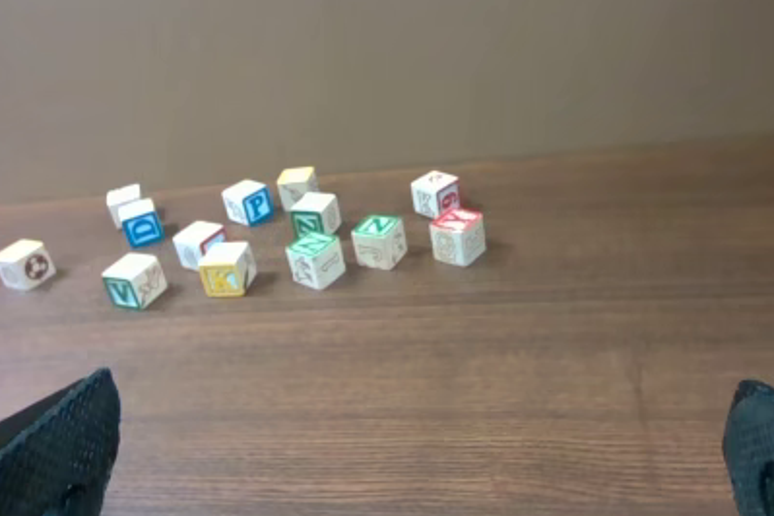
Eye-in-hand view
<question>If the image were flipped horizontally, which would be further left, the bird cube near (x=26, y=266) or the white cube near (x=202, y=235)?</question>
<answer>The white cube.</answer>
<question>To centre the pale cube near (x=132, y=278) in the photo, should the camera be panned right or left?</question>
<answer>Left.</answer>
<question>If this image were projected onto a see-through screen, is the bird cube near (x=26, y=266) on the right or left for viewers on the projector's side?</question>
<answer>Left.</answer>
